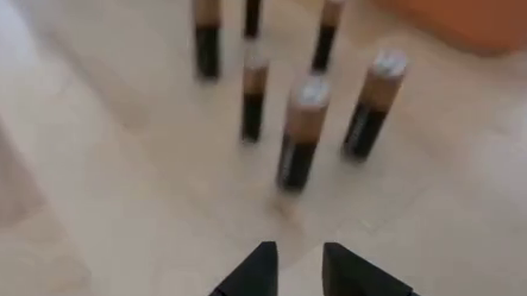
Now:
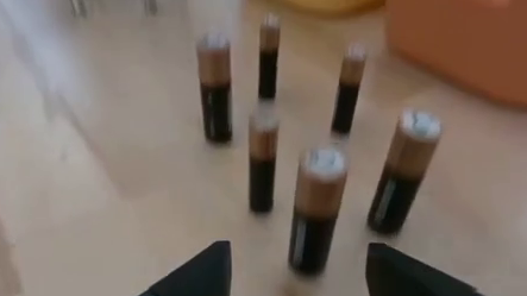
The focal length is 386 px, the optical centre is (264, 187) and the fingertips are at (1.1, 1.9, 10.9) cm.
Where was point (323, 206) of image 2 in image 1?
[308, 131]
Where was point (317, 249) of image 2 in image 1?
[299, 169]
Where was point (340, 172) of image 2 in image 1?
[324, 103]
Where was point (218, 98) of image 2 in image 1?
[210, 36]
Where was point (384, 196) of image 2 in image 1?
[357, 126]
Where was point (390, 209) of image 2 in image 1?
[361, 137]
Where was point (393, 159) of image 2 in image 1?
[365, 94]
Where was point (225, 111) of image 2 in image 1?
[216, 48]
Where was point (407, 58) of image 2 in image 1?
out of view
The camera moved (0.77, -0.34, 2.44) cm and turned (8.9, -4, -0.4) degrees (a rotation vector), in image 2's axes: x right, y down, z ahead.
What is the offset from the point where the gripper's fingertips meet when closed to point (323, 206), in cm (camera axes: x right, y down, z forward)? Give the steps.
Match in image 1: (308, 131)
Lens distortion: small
With the camera's turn undone = (308, 131) rotated by (-8.9, 4, 0.4) degrees = (335, 192)
Shift in y = 192 - 206 = -14 px
Pixels from centre = 192 - 187 = 5 px
Depth = (focal length * move down - pixels from centre * move ahead) / shift = (386 * (-0.34) - 5 * 2.44) / (-14) = (-131.24 - 12.2) / (-14) = -143.44 / (-14) = 10.2 cm
Right of the camera = (x - centre x) * depth / focal length = (323 - 264) * 10.2 / 386 = 1.6 cm
Down from the camera = (y - centre y) * depth / focal length = (206 - 187) * 10.2 / 386 = 0.5 cm
From the fingertips = (right, down, depth) - fingertips = (1.6, 0.5, 10.2) - (1.1, 1.9, 10.9) = (0.5, -1.4, -0.7) cm
Is that point where the fingertips would close? maybe
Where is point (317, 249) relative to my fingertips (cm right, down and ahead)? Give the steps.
Match in image 1: (299, 169)
Lens distortion: small
With the camera's turn undone = (299, 169) rotated by (-8.9, 4, 0.4) degrees = (327, 230)
Shift in y = 230 - 249 = -19 px
Pixels from centre = 230 - 187 = 43 px
Depth = (focal length * move down - pixels from centre * move ahead) / shift = (386 * (-0.34) - 43 * 2.44) / (-19) = (-131.24 - 104.92) / (-19) = -236.16 / (-19) = 12.4 cm
Right of the camera = (x - centre x) * depth / focal length = (317 - 264) * 12.4 / 386 = 1.7 cm
Down from the camera = (y - centre y) * depth / focal length = (249 - 187) * 12.4 / 386 = 2.0 cm
From the fingertips = (right, down, depth) - fingertips = (1.7, 2.0, 12.4) - (1.1, 1.9, 10.9) = (0.6, 0.1, 1.5) cm
Is that point where the fingertips would close? maybe
